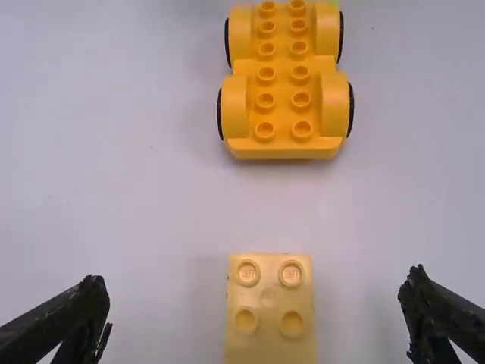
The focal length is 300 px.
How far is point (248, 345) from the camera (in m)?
0.101
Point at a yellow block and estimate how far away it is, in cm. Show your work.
Position in the image: (270, 286)
Edges: (227, 308), (313, 308)
Span in pixels = 313 - 227 = 86 px
Real span: about 3.0 cm
Distance from the camera = focal length * real span / span in pixels = 300 * 3.0 / 86 = 10.5 cm
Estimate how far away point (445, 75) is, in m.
0.161
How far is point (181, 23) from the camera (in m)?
0.198
